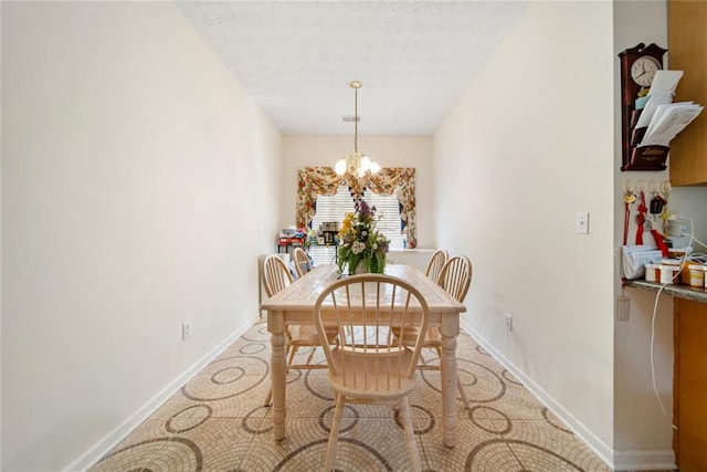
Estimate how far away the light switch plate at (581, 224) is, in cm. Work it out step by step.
Endpoints: (582, 212), (582, 234)
Actual span ≈ 11.5 cm
Apparent span = 234 - 212 = 22 px
Focal length ≈ 280 px
Distance from the camera = focal length · actual span / apparent span = 280 · 11.5 / 22 = 146.4 cm
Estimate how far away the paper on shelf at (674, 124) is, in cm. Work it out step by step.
Endpoints: (639, 146), (703, 107)
Actual span ≈ 30.9 cm
Apparent span = √((703 - 639)² + (146 - 107)²) = 75 px
Distance from the camera = focal length · actual span / apparent span = 280 · 30.9 / 75 = 115.4 cm
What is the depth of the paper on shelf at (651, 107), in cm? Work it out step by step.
Endpoints: (670, 91), (634, 128)
Actual span ≈ 21.7 cm
Apparent span = √((670 - 634)² + (128 - 91)²) = 52 px
Distance from the camera = focal length · actual span / apparent span = 280 · 21.7 / 52 = 116.8 cm
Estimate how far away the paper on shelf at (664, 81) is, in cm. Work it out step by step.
Endpoints: (650, 92), (683, 71)
Actual span ≈ 16.5 cm
Apparent span = √((683 - 650)² + (92 - 71)²) = 39 px
Distance from the camera = focal length · actual span / apparent span = 280 · 16.5 / 39 = 118.5 cm
